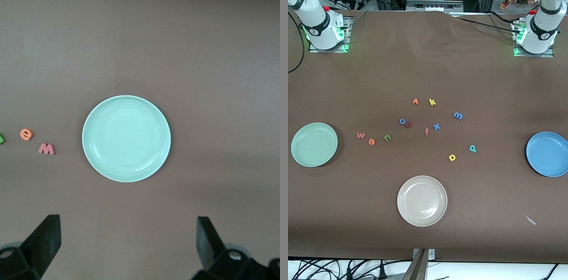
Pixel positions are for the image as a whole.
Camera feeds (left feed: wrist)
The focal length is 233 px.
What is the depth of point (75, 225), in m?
0.585
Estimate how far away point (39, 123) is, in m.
0.542
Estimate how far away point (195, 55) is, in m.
0.514
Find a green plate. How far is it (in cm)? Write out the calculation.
Location: (126, 139)
Opposite edges: (81, 139), (171, 139)
Apparent span = 171 - 81 = 90 px
Actual span ≈ 20.1 cm
Distance from the camera = focal length × actual span / apparent span = 233 × 20.1 / 90 = 52.0 cm
